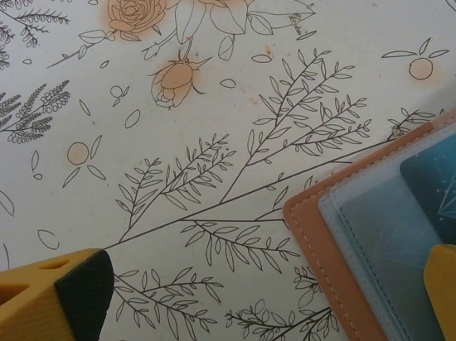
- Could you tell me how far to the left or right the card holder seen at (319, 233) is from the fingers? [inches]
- Right by 0.7 inches.
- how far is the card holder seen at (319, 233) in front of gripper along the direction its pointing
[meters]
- Around 0.016 meters.
